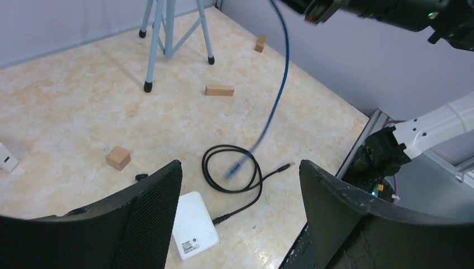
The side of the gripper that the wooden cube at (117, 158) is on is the left.
